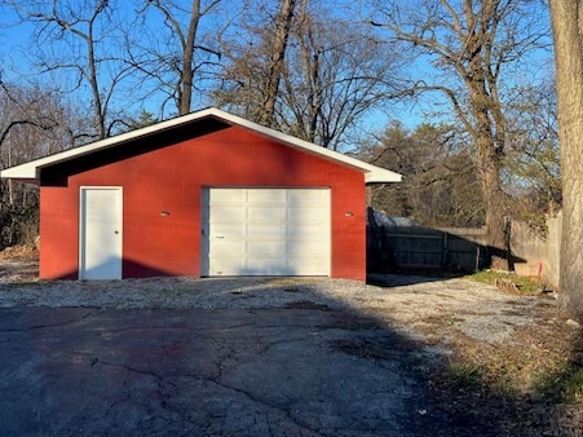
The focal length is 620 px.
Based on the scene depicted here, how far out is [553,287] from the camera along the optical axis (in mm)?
14888

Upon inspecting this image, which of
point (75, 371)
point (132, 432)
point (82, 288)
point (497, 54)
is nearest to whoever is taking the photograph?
point (132, 432)

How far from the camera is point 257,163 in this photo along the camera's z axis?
1380 centimetres

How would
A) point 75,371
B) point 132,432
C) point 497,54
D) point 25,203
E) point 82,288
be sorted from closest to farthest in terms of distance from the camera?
1. point 132,432
2. point 75,371
3. point 82,288
4. point 497,54
5. point 25,203

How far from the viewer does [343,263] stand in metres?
14.1

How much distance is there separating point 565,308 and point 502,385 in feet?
11.7

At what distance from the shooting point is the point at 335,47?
89.9ft

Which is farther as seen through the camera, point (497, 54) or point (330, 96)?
point (330, 96)

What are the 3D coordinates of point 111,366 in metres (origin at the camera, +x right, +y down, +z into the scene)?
(-1.80, 1.48, 6.12)

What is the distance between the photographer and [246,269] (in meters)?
14.0

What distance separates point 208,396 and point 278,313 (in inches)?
164

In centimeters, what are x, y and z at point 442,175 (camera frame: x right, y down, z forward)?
(556, -160, 2296)

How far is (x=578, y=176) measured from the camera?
8557 mm

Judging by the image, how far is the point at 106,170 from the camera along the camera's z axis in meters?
13.5

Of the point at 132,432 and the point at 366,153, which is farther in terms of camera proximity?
the point at 366,153

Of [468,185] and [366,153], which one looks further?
[366,153]

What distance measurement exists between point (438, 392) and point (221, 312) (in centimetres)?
462

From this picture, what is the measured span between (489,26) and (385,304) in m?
13.5

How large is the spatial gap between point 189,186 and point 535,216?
10840 millimetres

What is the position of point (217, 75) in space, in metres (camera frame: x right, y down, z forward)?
(-2.93, -5.67, 24.27)

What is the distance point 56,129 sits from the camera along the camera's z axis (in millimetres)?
28754

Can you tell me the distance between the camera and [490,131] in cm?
1998

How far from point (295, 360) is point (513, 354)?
7.49ft
